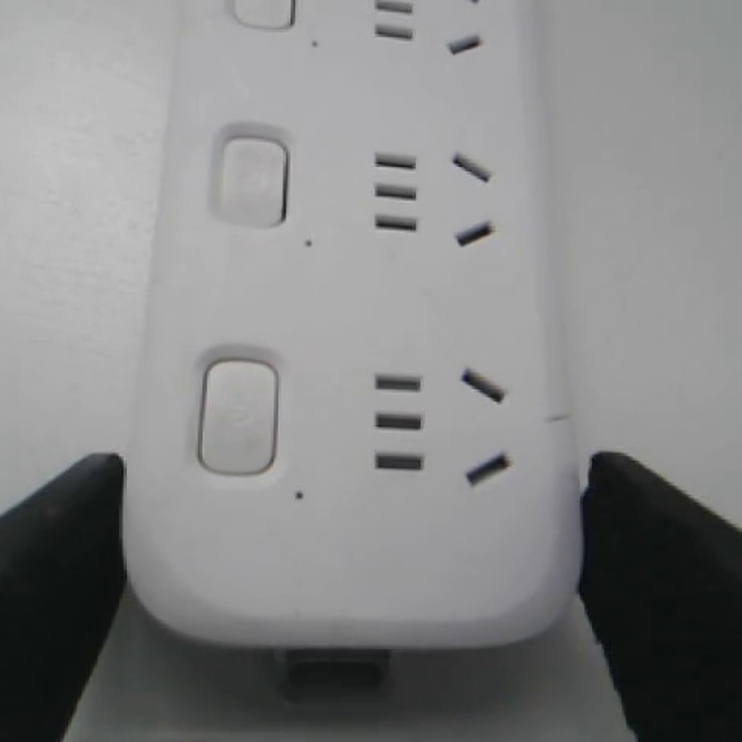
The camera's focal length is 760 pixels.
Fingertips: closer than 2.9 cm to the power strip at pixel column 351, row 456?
Yes

